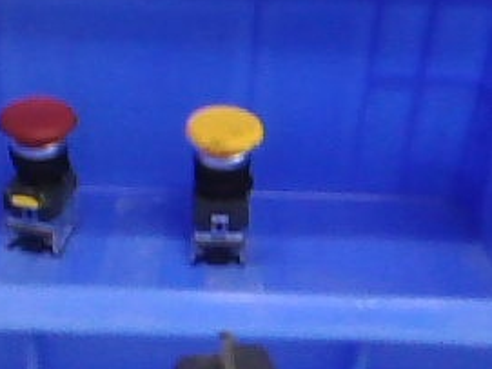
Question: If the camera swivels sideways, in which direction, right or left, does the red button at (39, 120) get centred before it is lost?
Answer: left

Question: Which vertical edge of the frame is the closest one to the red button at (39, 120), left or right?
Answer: left

